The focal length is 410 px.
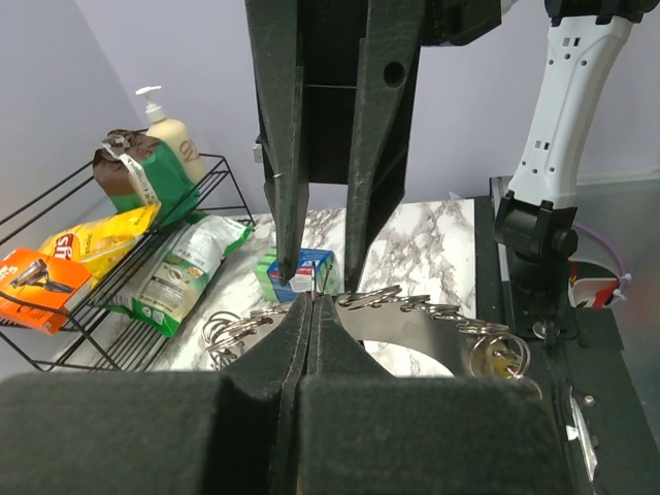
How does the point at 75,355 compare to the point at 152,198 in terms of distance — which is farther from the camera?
the point at 75,355

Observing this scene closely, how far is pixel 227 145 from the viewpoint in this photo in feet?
2.927

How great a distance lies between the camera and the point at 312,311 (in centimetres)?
12.3

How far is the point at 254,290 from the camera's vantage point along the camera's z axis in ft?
2.357

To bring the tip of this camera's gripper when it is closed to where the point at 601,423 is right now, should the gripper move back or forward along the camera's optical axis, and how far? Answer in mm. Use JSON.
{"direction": "forward", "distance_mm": 257}

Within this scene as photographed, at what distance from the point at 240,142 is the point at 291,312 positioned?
2.699ft

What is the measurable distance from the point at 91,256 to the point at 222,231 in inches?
9.52

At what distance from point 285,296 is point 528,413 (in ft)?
2.062

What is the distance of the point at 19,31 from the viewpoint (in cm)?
66.5

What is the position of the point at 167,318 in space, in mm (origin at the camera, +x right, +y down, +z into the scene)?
(-258, 103, 627)

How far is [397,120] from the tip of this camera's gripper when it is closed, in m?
0.086

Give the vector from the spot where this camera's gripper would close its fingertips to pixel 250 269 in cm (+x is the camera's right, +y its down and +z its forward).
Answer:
(-15.1, 1.4, 62.2)

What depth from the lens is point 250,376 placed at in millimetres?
76

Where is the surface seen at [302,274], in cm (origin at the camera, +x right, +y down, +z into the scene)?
(-4.5, 3.3, 60.3)

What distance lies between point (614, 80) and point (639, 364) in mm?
455

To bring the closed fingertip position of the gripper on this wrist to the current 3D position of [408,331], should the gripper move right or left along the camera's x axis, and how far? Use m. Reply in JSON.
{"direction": "right", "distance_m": 0.035}

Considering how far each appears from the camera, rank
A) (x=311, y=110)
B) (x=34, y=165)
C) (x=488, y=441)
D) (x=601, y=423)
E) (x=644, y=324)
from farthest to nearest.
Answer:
1. (x=34, y=165)
2. (x=644, y=324)
3. (x=601, y=423)
4. (x=311, y=110)
5. (x=488, y=441)

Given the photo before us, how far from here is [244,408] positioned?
0.138 feet

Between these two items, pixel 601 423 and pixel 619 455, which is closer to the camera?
pixel 619 455

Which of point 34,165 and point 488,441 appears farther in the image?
point 34,165

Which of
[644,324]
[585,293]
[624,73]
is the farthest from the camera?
[624,73]

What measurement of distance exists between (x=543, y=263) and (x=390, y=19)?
45.2 cm

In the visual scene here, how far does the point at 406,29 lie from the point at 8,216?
0.741 m

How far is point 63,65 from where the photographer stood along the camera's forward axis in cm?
73.6

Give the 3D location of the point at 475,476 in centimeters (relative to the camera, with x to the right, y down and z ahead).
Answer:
(1.0, 1.6, 2.8)

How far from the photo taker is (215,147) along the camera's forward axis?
2.959 feet

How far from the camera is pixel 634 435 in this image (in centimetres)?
39.1
